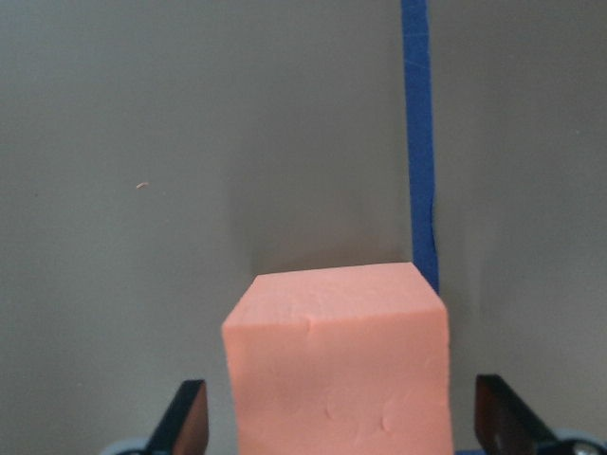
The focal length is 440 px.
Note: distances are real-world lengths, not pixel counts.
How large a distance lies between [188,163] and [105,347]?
3.37 inches

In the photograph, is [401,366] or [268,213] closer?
[401,366]

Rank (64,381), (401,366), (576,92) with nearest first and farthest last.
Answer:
(401,366) → (576,92) → (64,381)

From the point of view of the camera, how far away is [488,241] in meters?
0.174

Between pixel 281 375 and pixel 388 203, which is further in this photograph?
pixel 388 203

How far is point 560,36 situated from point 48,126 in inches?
7.96

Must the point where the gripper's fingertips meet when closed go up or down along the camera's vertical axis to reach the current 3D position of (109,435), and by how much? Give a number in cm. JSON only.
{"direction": "down", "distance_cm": 3.2}

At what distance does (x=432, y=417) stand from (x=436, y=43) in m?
0.132

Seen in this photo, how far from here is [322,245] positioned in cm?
17.7

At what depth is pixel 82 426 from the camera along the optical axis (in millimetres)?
190

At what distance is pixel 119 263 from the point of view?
7.17 inches

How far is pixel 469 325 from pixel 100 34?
7.35 inches

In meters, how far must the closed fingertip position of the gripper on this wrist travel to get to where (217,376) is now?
0.055

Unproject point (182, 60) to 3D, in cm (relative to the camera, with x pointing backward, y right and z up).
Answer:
(-17.2, -4.8, 6.6)

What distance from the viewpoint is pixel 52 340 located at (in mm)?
187

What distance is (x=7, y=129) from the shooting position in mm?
179

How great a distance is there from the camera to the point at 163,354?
0.608 ft

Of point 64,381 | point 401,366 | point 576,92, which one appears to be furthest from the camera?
point 64,381

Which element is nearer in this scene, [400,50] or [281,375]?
[281,375]

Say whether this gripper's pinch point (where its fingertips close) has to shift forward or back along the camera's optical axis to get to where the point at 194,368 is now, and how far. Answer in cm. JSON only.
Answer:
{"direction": "forward", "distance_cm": 2.5}

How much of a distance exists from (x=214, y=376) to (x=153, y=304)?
4.0cm

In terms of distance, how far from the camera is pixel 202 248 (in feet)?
0.589

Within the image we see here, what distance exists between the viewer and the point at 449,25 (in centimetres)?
16.6

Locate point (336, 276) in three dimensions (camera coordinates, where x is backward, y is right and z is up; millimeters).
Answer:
(-161, 12, -17)

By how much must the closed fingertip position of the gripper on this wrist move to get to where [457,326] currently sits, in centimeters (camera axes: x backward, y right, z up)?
(-1.7, 5.0, 1.8)

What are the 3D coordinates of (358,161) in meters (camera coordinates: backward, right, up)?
(-0.173, 0.021, 0.027)
